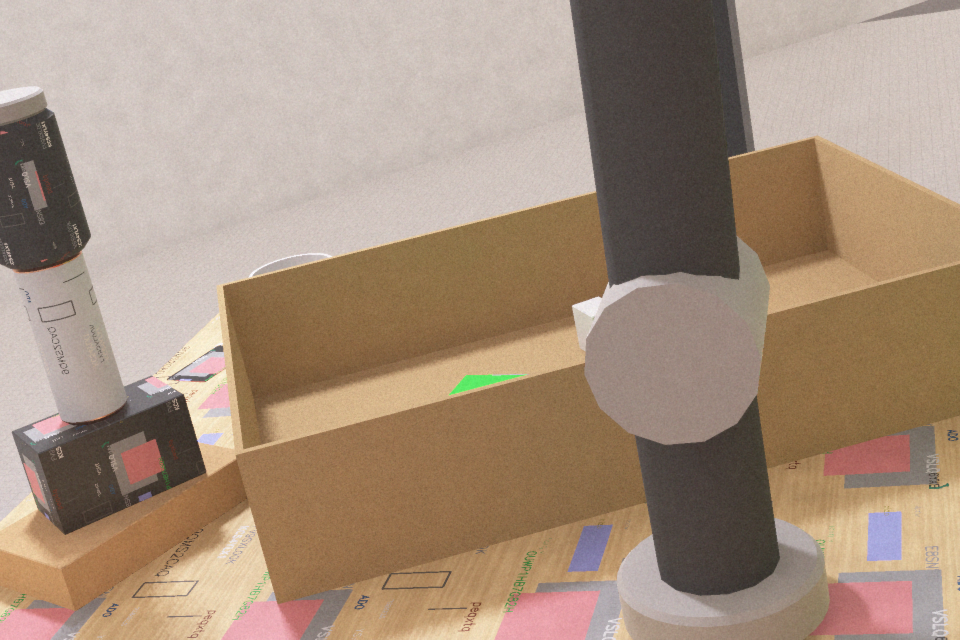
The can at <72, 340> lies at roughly 113.4cm from the camera.
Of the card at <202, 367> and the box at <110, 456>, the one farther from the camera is the card.
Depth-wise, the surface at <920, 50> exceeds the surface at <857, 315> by 391.0cm.
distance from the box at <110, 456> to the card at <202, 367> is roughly 39.1cm
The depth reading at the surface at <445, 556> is 108.0cm.
